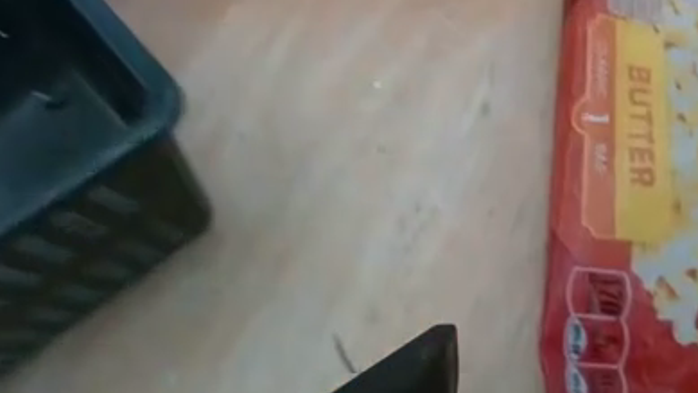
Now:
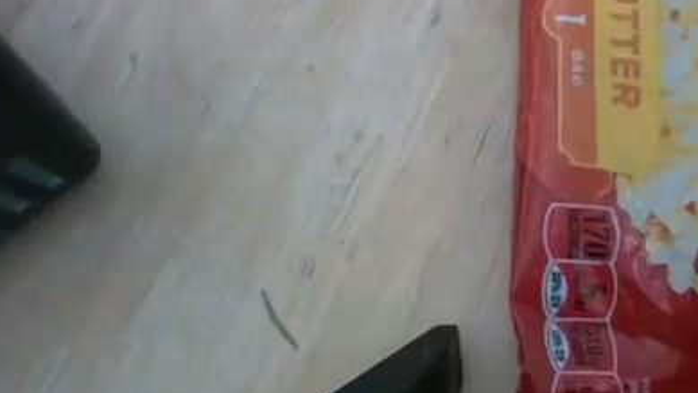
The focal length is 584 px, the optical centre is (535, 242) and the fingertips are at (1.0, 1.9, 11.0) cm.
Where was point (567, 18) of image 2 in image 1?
[593, 118]
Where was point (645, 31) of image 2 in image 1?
[657, 126]
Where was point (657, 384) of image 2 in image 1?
out of view
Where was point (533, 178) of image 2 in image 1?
[562, 245]
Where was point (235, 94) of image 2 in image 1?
[320, 168]
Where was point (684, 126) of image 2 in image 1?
[693, 202]
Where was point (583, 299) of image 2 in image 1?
[599, 348]
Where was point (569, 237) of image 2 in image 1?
[588, 296]
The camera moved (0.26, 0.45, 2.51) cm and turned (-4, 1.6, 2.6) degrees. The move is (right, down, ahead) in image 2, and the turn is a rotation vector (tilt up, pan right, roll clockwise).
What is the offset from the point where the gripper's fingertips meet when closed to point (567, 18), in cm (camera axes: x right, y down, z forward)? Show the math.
Match in image 1: (593, 118)
Lens distortion: small
With the camera's turn undone = (593, 118) rotated by (4, -1.6, -2.6) degrees = (571, 73)
Parallax in y = 73 - 18 = 55 px
Pixels from centre = 73 - 242 = -169 px
Depth = (focal length · move down - pixels from centre · move ahead) / parallax = (584 · 0.45 - (-169) · 2.51) / 55 = (262.8 - (-424.19)) / 55 = 686.99 / 55 = 12.5 cm
Right of the camera = (x - centre x) · depth / focal length = (567 - 535) · 12.5 / 584 = 0.7 cm
Down from the camera = (y - centre y) · depth / focal length = (18 - 242) · 12.5 / 584 = -4.8 cm
From the fingertips = (right, down, depth) - fingertips = (0.7, -4.8, 12.5) - (1.0, 1.9, 11.0) = (-0.3, -6.7, 1.5) cm
Is that point where the fingertips would close? no
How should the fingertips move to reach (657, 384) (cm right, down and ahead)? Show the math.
Match in image 1: out of view, so can't triangulate
Depth ≈ 10.5 cm
Right of the camera = (x - centre x) · depth / focal length = (657 - 535) · 10.5 / 584 = 2.2 cm
Down from the camera = (y - centre y) · depth / focal length = (384 - 242) · 10.5 / 584 = 2.6 cm
From the fingertips = (right, down, depth) - fingertips = (2.2, 2.6, 10.5) - (1.0, 1.9, 11.0) = (1.2, 0.7, -0.5) cm
Is that point where the fingertips would close? yes
